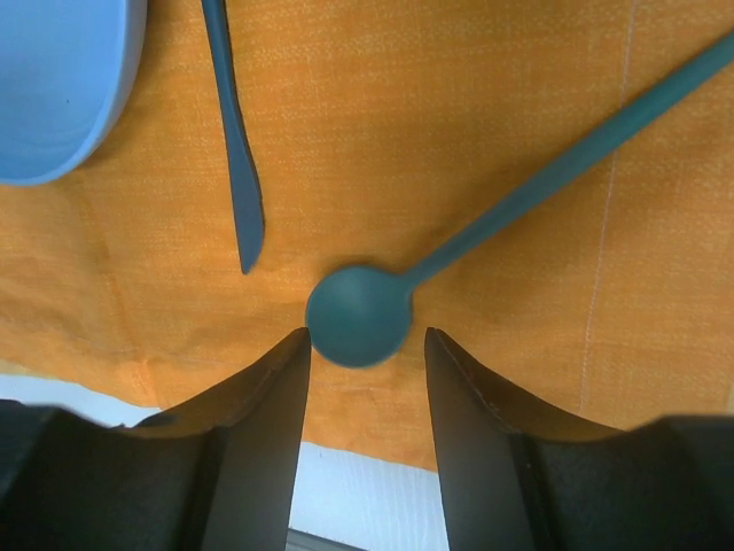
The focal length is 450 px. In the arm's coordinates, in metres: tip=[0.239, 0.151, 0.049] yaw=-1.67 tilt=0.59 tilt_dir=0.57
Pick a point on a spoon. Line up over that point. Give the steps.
Spoon: pixel (358, 309)
Spot straight below the gripper: (395, 295)
Offset right in the picture ≈ -0.014 m
Offset up in the picture ≈ -0.007 m
Picture right, in the arm's axes = (cos(yaw), sin(yaw)) = (cos(-1.67), sin(-1.67)) = (-0.099, -0.995)
Picture up, in the arm's axes = (-sin(yaw), cos(yaw)) = (0.995, -0.099)
Move = offset right * picture right + offset up * picture up = -0.014 * (-0.099, -0.995) + (-0.007) * (0.995, -0.099) = (-0.006, 0.015) m
New position = tip + move = (0.239, 0.151) + (-0.006, 0.015) = (0.233, 0.166) m
Length of the move = sqrt((-0.006)^2 + 0.015^2) = 0.016 m
Already lined up (within 0.02 m)? 0.016 < 0.02, so yes
